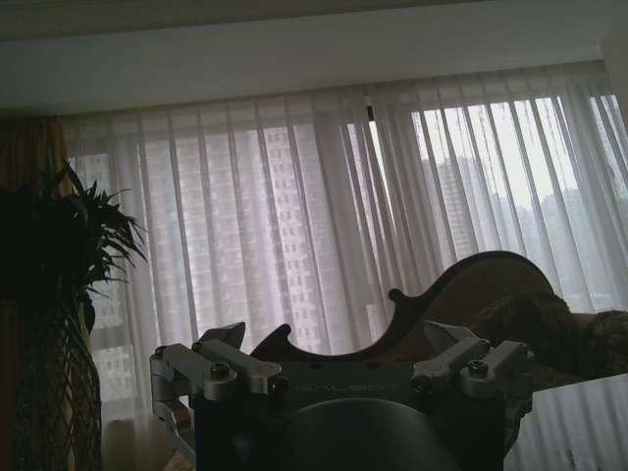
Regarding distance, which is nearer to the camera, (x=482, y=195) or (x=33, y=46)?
(x=33, y=46)

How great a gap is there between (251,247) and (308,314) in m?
0.540

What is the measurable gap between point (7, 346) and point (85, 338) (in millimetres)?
383

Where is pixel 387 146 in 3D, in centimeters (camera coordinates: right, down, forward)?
(48.8, -61.7, 260.5)

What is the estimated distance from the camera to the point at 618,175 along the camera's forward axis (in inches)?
106.33

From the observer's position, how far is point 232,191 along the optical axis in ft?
7.975

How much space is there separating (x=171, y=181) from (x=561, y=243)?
260.3 cm

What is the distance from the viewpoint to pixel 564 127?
273.1cm

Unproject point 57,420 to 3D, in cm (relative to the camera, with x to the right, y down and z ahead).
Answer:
(-107.4, 76.4, 158.4)

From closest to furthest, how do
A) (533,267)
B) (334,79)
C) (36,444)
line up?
1. (36,444)
2. (533,267)
3. (334,79)

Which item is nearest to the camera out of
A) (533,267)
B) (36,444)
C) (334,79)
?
(36,444)

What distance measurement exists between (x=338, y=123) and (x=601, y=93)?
6.499ft

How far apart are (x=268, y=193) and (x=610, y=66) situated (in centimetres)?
215.7

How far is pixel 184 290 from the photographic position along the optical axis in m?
2.308

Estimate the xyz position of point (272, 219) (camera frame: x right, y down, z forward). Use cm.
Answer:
(-26.8, -11.7, 242.9)

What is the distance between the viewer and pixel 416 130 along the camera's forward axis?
104.12 inches

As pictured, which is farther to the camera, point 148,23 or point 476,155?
point 476,155

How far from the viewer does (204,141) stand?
8.096 feet

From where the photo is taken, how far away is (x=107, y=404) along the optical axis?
2191 millimetres

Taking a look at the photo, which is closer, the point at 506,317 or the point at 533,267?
the point at 506,317

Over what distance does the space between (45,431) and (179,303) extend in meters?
0.896

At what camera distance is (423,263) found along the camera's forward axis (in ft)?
8.168

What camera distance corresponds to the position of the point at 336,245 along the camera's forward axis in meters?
2.443
